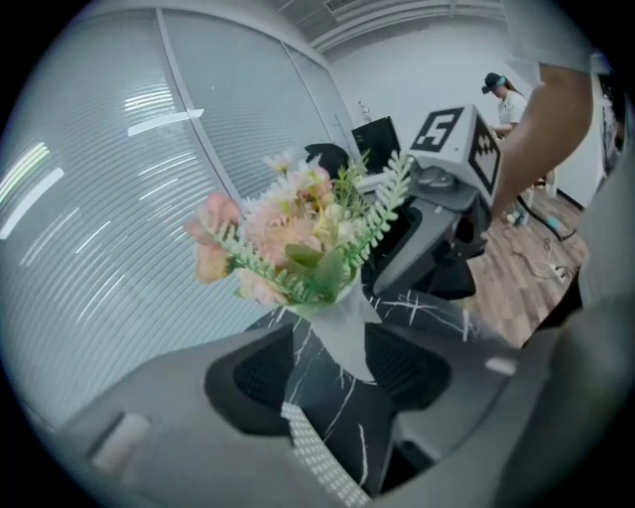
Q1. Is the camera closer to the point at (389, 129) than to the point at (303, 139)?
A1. nope

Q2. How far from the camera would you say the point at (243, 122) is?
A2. 0.499 m

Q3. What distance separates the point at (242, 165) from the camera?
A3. 0.521 m

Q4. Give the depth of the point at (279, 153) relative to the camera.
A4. 0.681 m

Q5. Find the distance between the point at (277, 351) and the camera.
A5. 0.077 m

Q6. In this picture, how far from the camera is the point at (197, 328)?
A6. 0.374 m

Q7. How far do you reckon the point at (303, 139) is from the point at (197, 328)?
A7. 1.133 m

